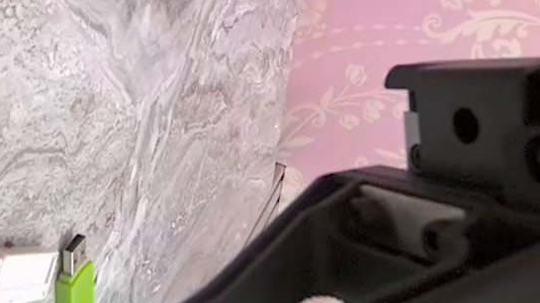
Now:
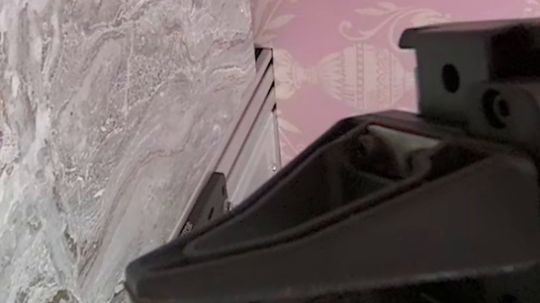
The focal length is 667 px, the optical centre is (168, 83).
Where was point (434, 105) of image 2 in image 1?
moved
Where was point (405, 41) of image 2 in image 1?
moved
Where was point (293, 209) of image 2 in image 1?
moved
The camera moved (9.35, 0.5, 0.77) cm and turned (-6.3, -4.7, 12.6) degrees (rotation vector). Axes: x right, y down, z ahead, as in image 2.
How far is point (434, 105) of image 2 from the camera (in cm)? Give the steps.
Same point in image 1: it moved, so can't triangulate
Depth by eye ≈ 16.7 cm
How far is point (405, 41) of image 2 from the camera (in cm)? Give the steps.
Same point in image 1: it moved, so can't triangulate
Depth by eye ≈ 17.9 cm
